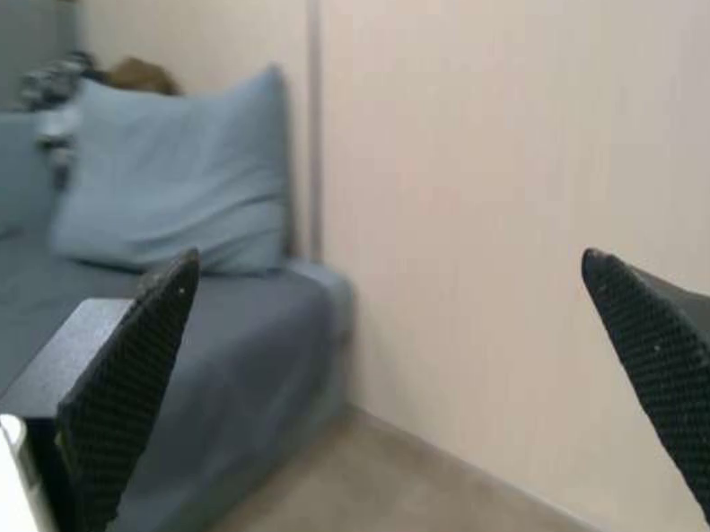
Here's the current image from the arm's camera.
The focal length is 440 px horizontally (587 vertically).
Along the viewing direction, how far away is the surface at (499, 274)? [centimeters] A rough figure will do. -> About 84 centimeters from the camera.
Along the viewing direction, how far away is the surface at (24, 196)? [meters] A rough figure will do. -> It's 1.49 meters away.
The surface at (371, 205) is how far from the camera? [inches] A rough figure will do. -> About 39 inches from the camera.
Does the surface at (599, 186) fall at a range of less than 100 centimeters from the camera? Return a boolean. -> true
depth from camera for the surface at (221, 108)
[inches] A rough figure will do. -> Looks like 42 inches.
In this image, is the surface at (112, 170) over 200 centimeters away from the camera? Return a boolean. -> false
